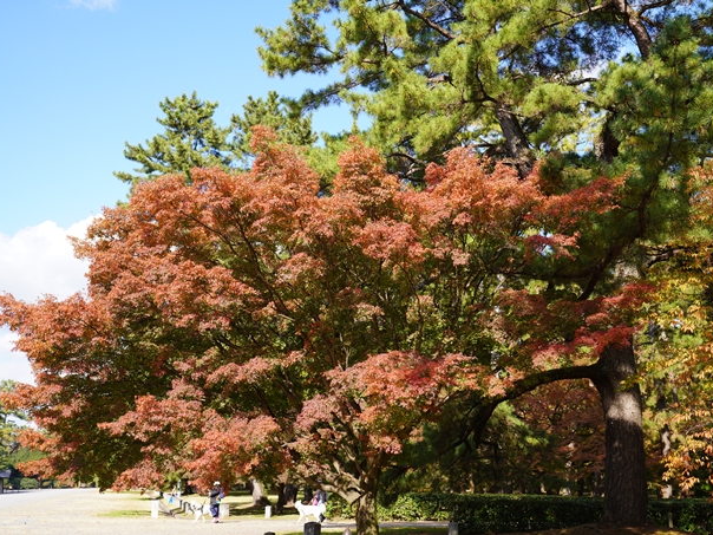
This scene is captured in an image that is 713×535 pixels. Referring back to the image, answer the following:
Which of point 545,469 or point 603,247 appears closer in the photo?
point 603,247

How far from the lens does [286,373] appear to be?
12.1 m

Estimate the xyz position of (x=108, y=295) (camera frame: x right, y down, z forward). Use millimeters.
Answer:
(-4668, 533, 11652)

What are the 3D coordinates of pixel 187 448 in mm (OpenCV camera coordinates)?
(-2863, 3055, 10450)

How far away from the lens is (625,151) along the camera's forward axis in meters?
10.5

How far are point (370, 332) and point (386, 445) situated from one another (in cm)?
287

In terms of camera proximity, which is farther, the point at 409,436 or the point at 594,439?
the point at 594,439

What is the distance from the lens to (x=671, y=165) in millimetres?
10175

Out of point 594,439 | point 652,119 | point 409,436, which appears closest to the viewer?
point 652,119

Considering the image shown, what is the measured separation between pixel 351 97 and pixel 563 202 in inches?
268

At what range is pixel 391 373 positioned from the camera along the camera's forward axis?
9.28m

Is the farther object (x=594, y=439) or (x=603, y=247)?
(x=594, y=439)

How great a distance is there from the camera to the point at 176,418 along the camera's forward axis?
34.6ft

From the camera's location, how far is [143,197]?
39.7 feet

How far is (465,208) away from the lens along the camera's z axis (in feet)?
32.9

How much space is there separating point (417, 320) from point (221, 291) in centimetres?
393

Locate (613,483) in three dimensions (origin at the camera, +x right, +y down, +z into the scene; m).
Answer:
(4.92, 4.14, 11.65)

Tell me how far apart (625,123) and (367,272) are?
5.21 meters

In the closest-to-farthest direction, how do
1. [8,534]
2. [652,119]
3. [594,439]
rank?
[652,119] < [8,534] < [594,439]

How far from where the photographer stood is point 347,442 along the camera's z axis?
41.0 feet

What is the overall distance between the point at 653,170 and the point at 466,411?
6.27 meters

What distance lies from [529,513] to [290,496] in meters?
16.4

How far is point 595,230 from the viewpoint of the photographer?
10.7 metres
